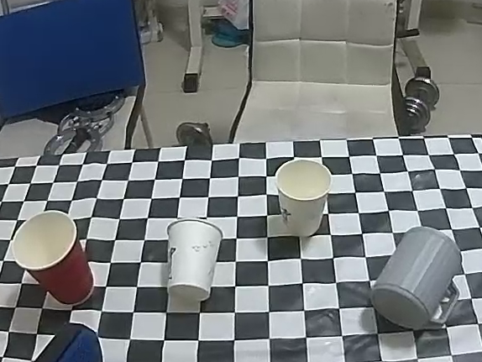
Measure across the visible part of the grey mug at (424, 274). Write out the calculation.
Real size ≈ 12.8 cm
Opposite edges: (397, 324), (447, 234)
Size in the image = √((447 − 397)² + (324 − 234)²) = 103 px
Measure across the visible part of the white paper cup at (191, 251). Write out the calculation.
Real size ≈ 10.4 cm
Opposite edges: (181, 299), (198, 219)
Size in the image = √((198 − 181)² + (299 − 219)²) = 82 px
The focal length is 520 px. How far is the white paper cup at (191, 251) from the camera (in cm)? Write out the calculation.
Depth = focal length × real size ÷ size in the image = 520 × 10.4 ÷ 82 = 66.0 cm
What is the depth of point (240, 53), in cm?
235.6
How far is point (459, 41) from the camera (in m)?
2.530
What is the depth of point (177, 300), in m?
0.648
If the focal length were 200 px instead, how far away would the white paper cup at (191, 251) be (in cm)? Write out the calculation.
Depth = focal length × real size ÷ size in the image = 200 × 10.4 ÷ 82 = 25.4 cm
